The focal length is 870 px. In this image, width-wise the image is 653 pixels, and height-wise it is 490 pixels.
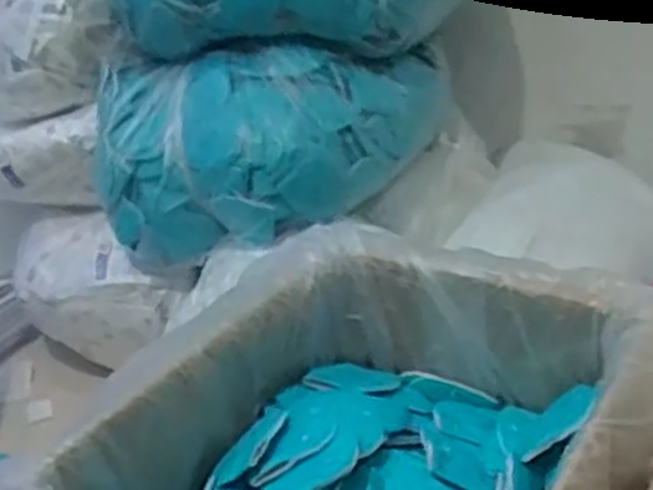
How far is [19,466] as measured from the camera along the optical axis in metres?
0.806

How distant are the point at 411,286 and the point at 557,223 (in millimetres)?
646

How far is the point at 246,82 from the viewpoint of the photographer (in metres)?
1.621

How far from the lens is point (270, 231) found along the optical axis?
1594mm

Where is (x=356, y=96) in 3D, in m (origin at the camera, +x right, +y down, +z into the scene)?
(0.056, -0.282, 1.653)

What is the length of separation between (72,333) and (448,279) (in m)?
1.054

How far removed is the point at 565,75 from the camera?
2.124 metres

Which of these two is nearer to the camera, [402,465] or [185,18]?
[402,465]

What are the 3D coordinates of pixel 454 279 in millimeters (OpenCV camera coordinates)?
(158, 42, 1081)

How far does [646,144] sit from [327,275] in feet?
4.187

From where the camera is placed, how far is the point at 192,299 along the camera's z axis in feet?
5.479

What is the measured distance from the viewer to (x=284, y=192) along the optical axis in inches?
62.52

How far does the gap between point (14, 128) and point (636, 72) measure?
4.672ft

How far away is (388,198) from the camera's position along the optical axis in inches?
72.19

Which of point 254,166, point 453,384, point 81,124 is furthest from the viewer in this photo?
point 81,124

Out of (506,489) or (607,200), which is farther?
(607,200)

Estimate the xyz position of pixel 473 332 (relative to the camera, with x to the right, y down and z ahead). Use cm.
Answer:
(18.3, 11.0, 109.4)

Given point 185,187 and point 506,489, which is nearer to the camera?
point 506,489

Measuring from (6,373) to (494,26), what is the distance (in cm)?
141.6

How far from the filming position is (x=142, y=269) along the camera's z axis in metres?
1.707

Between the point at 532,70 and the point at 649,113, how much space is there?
0.292 metres

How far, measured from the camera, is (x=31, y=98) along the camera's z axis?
6.045 ft

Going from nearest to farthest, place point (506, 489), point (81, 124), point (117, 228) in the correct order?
point (506, 489) → point (117, 228) → point (81, 124)
